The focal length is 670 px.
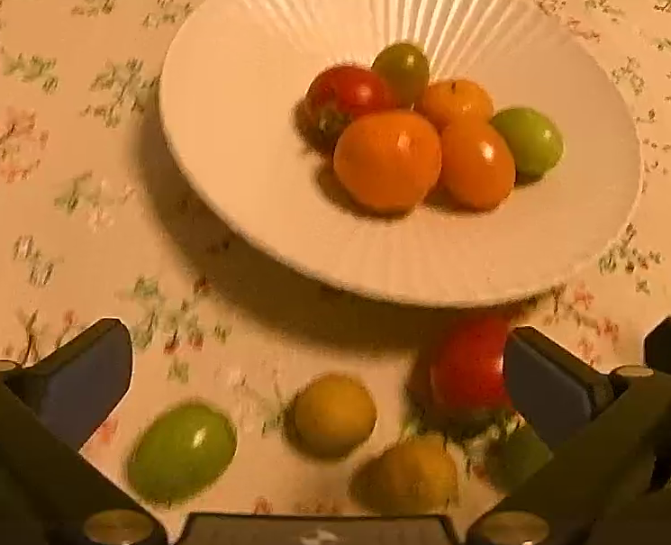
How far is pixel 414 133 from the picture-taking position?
0.831ft

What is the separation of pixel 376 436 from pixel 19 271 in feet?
0.490

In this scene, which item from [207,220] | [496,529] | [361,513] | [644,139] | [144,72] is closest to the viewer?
[496,529]

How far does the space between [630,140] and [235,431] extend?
0.210 metres

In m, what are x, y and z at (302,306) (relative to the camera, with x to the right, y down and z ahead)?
(-0.013, 0.013, 0.256)

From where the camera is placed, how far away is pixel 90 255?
9.92 inches

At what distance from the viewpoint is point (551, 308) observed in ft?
0.879

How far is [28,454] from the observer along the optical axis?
0.075 m

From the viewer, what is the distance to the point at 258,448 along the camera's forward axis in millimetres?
225

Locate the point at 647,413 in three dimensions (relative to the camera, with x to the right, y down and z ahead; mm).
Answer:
(44, 21, 87)

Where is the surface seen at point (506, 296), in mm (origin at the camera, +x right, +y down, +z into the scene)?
(58, 9, 222)

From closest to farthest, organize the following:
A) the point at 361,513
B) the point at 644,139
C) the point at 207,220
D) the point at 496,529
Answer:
the point at 496,529
the point at 361,513
the point at 207,220
the point at 644,139

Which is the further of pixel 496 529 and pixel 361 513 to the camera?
pixel 361 513

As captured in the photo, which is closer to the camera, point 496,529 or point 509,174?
point 496,529

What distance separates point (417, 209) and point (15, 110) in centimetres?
19.2

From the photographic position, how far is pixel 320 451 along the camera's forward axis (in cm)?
22.0

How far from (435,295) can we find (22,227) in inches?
6.50

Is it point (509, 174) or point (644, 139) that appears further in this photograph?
point (644, 139)

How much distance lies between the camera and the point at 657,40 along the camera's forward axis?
1.336 feet

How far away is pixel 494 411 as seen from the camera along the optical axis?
0.220 metres

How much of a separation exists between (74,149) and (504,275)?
0.191 meters

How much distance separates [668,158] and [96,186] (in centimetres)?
29.3

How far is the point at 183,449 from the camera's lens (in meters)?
0.198
